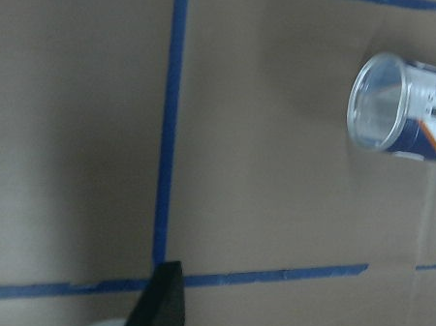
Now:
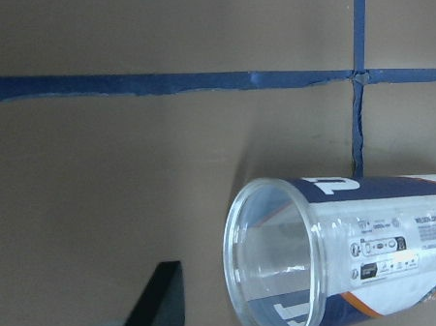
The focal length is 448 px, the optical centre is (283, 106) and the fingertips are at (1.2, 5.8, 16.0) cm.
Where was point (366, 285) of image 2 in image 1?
[434, 121]
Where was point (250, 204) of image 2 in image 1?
[372, 72]
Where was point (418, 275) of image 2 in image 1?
out of view
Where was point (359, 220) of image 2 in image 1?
out of view
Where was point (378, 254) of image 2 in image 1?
out of view
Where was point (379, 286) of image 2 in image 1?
out of view
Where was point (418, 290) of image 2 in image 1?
out of view
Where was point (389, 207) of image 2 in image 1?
out of view
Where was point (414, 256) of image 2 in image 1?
out of view
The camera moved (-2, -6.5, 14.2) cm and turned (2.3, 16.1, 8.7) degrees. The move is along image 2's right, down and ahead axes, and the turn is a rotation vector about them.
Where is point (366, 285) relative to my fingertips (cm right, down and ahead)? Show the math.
Same point in image 1: (434, 121)
Lens distortion: small
Corrected for the turn = (434, 121) rotated by (-2.3, -16.1, -8.7) degrees = (305, 125)
Disparity in y = 125 - 285 = -160 px
Pixels from centre = 125 - 106 = 19 px
Depth = (focal length · move down - pixels from centre · move ahead) / disparity = (448 · (-6.5) - 19 · 14.2) / (-160) = (-2912 - 269.8) / (-160) = -3181.8 / (-160) = 19.9 cm
Right of the camera = (x - centre x) · depth / focal length = (366 - 283) · 19.9 / 448 = 3.7 cm
Down from the camera = (y - centre y) · depth / focal length = (285 - 106) · 19.9 / 448 = 8.0 cm
Offset = (right, down, depth) - fingertips = (3.7, 8.0, 19.9) - (1.2, 5.8, 16.0) = (2.5, 2.2, 3.9) cm
Is that point where the fingertips would close? no
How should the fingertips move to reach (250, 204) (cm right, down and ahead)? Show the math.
Same point in image 1: (372, 72)
Lens distortion: small
Corrected for the turn = (372, 72) rotated by (-2.3, -16.1, -8.7) degrees = (241, 87)
Disparity in y = 87 - 204 = -117 px
Pixels from centre = 87 - 106 = -19 px
Depth = (focal length · move down - pixels from centre · move ahead) / disparity = (448 · (-6.5) - (-19) · 14.2) / (-117) = (-2912 - (-269.8)) / (-117) = -2642.2 / (-117) = 22.6 cm
Right of the camera = (x - centre x) · depth / focal length = (250 - 283) · 22.6 / 448 = -1.7 cm
Down from the camera = (y - centre y) · depth / focal length = (204 - 106) · 22.6 / 448 = 4.9 cm
Offset = (right, down, depth) - fingertips = (-1.7, 4.9, 22.6) - (1.2, 5.8, 16.0) = (-2.9, -0.9, 6.6) cm
Is that point where the fingertips would close? no
